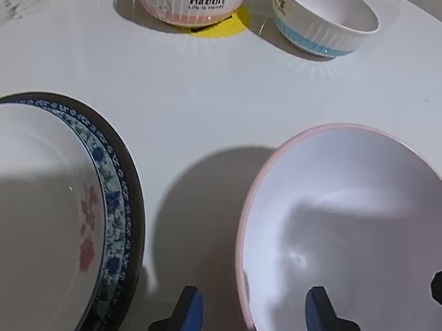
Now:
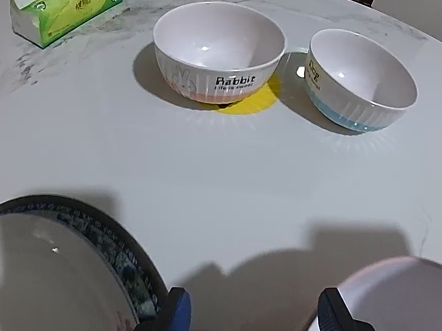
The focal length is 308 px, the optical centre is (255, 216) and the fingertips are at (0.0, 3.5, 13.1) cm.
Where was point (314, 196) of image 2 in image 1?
[278, 107]
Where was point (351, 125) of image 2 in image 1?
[316, 48]
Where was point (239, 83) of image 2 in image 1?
[211, 4]
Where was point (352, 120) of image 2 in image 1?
[315, 41]
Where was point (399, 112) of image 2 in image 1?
[360, 35]
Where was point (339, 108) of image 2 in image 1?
[303, 29]
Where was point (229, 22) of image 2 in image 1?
out of view
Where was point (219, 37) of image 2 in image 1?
out of view
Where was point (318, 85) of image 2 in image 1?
[284, 11]
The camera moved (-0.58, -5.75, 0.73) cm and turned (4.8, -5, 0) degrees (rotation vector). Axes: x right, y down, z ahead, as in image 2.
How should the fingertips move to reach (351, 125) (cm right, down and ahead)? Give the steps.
In image 1: (316, 48)
Lens distortion: too large to triangulate
Depth ≈ 26.0 cm
Right of the camera ≈ 8.7 cm
Down from the camera ≈ -8.2 cm
Offset = (right, down, depth) - fingertips = (8.7, -8.2, 26.0) - (0.0, 3.5, 13.1) = (8.7, -11.7, 12.9) cm
Between the fingers? no
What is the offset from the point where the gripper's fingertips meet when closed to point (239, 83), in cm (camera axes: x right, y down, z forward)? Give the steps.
In image 1: (211, 4)
Lens distortion: too large to triangulate
Depth ≈ 22.1 cm
Right of the camera ≈ -1.2 cm
Down from the camera ≈ -10.2 cm
Offset = (right, down, depth) - fingertips = (-1.2, -10.2, 22.1) - (0.0, 3.5, 13.1) = (-1.2, -13.7, 9.0) cm
Between the fingers? no
